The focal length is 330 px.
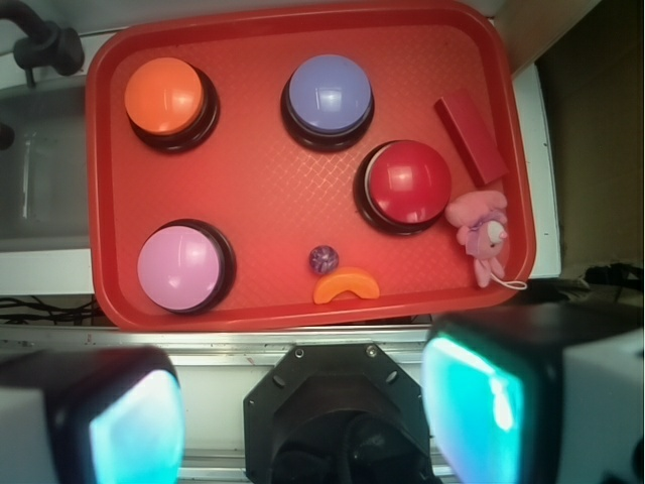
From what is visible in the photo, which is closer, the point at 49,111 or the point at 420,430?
the point at 420,430

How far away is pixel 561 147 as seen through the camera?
1.036 ft

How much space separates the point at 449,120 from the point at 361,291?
7.15 inches

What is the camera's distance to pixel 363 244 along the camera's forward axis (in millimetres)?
308

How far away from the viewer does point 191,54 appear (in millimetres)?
315

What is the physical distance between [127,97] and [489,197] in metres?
0.33

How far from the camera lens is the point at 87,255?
12.10 inches

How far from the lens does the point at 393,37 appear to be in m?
0.32

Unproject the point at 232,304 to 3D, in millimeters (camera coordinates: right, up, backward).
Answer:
(-68, -52, -304)

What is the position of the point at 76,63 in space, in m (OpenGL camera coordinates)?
(-0.237, 0.189, -0.317)

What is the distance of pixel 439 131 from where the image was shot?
0.32 metres

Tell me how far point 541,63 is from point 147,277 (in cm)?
44.2

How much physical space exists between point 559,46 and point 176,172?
0.40 meters

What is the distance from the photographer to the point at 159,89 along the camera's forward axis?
27.6 centimetres

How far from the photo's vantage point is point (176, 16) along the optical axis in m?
0.31

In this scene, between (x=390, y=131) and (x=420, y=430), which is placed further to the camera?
(x=390, y=131)

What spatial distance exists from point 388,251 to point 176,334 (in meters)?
0.20

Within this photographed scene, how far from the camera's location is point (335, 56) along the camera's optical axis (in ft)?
0.93

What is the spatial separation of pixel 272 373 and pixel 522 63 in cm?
37.1

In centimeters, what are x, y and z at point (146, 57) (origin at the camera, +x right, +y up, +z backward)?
(-15.8, 18.7, -31.5)
